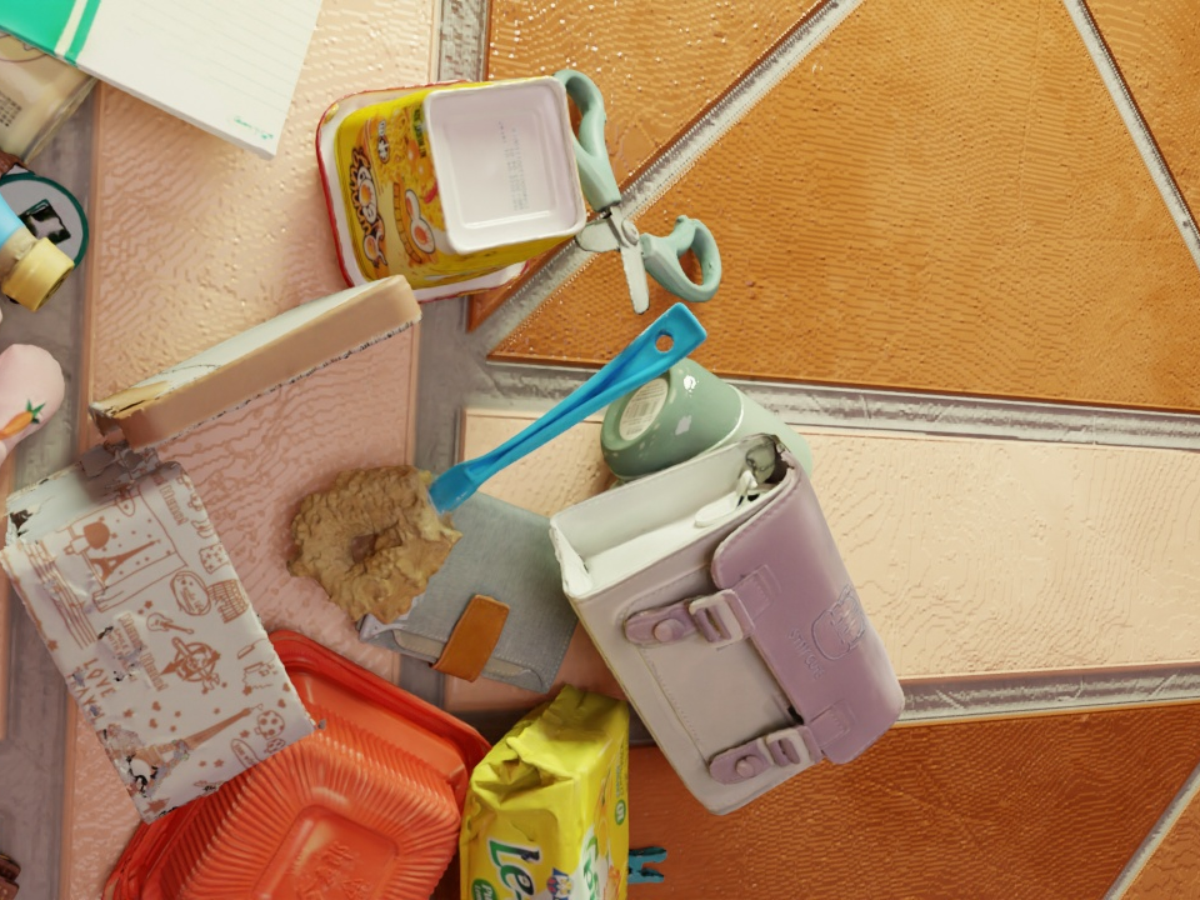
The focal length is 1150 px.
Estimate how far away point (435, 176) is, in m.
0.532
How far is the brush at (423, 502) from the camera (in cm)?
60.9
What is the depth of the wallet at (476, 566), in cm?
66.2
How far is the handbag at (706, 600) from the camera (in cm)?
65.6
